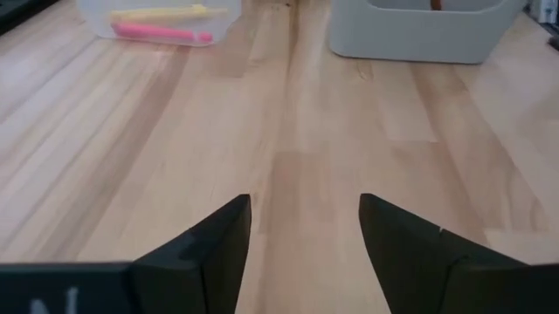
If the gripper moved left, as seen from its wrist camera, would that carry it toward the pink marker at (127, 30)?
yes

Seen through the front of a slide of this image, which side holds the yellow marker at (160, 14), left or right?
left

